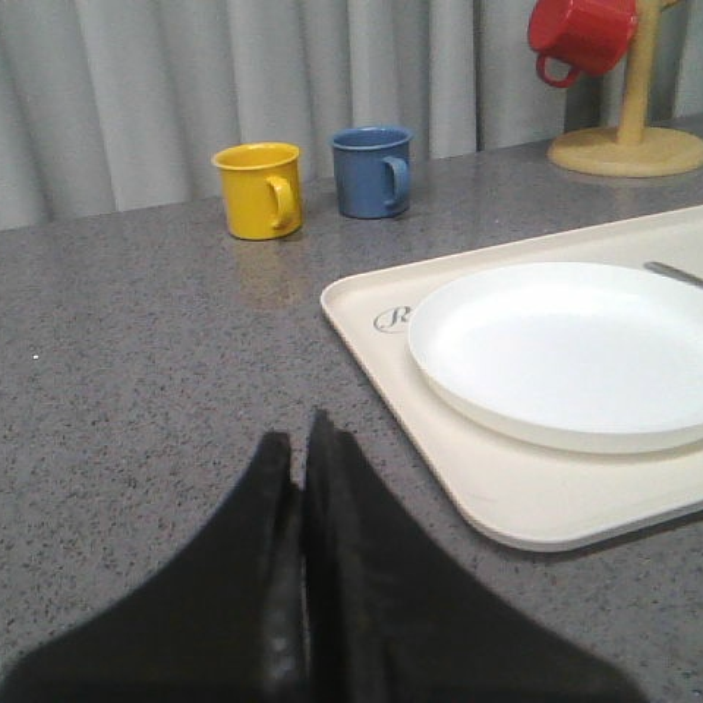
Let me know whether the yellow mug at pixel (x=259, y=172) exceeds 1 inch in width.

yep

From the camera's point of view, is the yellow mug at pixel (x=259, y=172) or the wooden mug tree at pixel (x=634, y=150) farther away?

the wooden mug tree

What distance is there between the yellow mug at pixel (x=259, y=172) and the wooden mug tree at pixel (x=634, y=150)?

15.4 inches

